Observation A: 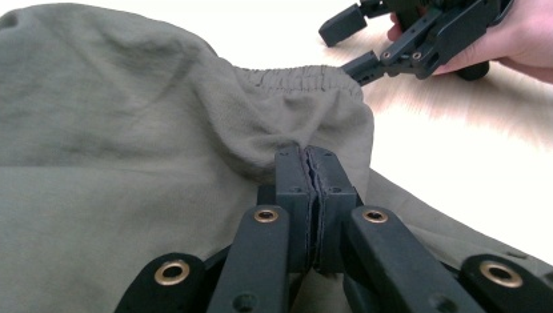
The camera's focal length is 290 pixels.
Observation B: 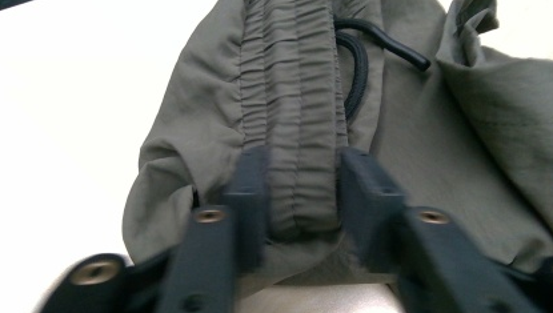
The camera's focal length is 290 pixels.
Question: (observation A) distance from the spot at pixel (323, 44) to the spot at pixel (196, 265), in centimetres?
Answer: About 27.5 cm.

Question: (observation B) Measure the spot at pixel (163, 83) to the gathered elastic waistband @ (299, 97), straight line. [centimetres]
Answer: About 12.0 cm.

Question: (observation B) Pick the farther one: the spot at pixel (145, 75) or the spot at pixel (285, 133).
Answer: The spot at pixel (145, 75).

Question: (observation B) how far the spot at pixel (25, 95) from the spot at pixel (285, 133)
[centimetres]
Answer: About 19.6 cm.

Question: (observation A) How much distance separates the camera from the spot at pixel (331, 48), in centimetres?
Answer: About 28.9 cm.

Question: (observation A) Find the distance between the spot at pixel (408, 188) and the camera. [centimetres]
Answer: About 20.7 cm.

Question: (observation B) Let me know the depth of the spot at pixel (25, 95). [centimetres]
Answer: About 20.2 cm.

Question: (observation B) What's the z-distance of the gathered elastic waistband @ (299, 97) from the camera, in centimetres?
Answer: About 14.0 cm.

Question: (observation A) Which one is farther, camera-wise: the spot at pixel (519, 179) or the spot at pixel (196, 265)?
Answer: The spot at pixel (519, 179).

